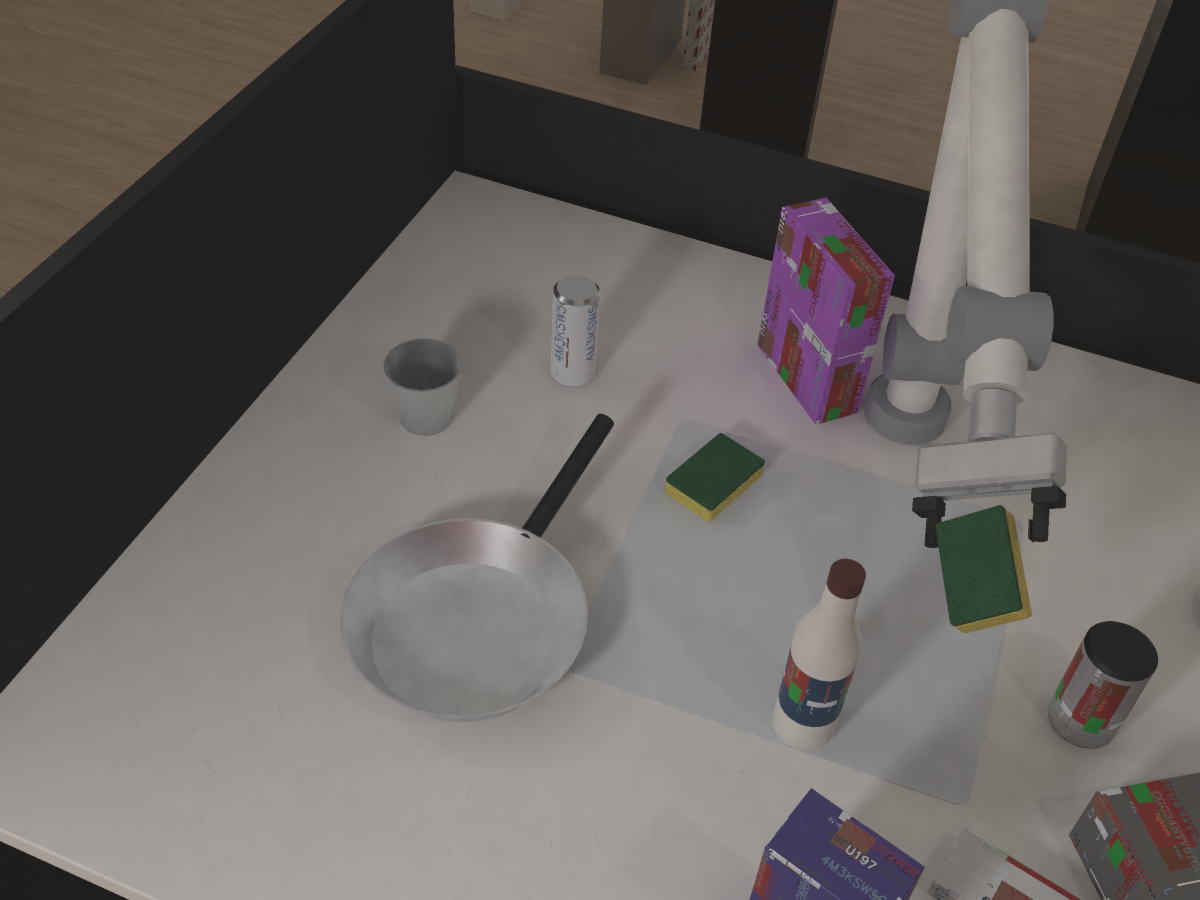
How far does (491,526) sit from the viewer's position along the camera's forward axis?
54.01 inches

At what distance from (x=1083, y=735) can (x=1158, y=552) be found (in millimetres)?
292

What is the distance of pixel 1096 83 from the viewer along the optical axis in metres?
3.659

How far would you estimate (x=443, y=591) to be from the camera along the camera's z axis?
135.7 cm

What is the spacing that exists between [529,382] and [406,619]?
14.66 inches

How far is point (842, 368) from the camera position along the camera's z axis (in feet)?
4.926

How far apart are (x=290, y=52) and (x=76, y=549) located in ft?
1.843

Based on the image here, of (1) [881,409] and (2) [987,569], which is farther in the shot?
(1) [881,409]

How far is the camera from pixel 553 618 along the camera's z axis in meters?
1.341

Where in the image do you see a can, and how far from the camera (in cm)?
[574,330], 151.1 cm

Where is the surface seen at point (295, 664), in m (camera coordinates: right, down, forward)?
(-0.297, 0.209, 1.292)

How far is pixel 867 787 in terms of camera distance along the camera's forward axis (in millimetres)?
1230

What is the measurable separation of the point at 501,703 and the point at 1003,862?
1.558ft

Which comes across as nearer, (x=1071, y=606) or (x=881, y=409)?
(x=1071, y=606)

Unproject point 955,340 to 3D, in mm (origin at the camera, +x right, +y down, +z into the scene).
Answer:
(337, -104, 1257)

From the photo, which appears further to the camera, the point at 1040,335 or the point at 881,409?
the point at 881,409

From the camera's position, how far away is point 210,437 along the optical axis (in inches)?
57.89

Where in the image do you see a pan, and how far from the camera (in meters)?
(471, 609), 1.343 meters

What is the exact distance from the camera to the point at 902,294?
5.796 feet
